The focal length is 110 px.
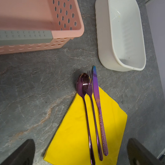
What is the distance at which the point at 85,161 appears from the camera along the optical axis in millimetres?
242

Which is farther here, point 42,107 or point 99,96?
point 99,96

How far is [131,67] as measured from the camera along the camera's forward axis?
29.4 cm

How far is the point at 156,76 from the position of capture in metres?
0.556

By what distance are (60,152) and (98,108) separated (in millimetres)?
134

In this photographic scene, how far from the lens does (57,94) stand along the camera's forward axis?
0.230 meters

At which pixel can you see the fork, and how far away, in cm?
(89, 85), 27.8 cm

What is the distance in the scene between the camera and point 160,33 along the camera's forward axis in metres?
0.599

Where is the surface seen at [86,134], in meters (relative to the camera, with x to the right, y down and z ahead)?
(0.011, 0.118, 0.256)

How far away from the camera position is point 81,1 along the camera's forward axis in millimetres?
317

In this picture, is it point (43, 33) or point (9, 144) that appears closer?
point (43, 33)

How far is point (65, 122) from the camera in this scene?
0.749 feet

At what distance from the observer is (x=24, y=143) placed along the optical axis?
80mm

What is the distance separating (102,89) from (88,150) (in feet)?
0.505

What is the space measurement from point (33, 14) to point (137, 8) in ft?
1.133

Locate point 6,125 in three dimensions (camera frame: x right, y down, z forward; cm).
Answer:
(-12.7, 6.8, 17.1)

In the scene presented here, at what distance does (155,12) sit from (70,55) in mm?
636

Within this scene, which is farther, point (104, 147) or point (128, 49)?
point (128, 49)
